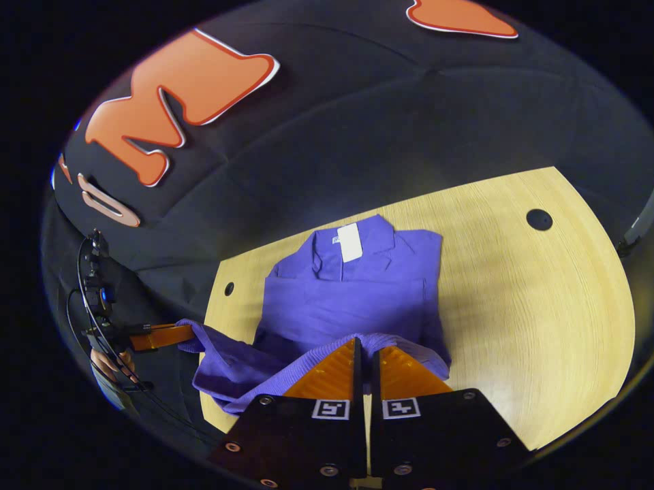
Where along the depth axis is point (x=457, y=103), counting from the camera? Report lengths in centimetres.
~19.5 centimetres
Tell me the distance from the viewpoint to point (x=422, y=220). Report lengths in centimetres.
~41.2 centimetres
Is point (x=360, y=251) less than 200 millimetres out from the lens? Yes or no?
no
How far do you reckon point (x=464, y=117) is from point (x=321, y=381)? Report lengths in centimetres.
~37.3 centimetres
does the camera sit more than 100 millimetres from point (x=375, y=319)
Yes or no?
yes
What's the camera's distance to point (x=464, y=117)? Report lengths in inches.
~8.5 inches
